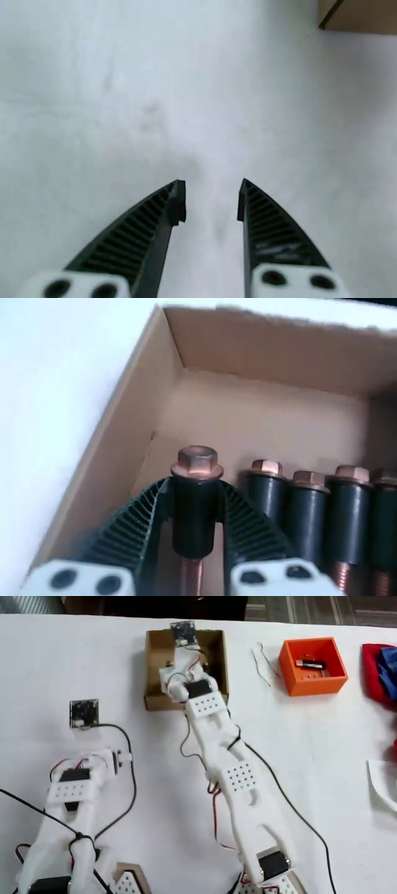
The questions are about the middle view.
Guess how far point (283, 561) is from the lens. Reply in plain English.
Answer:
The camera sees point (283, 561) at a depth of 3.1 inches.
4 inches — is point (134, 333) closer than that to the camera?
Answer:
No.
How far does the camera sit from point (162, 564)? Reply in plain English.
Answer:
In camera coordinates, point (162, 564) has a depth of 5.7 inches.
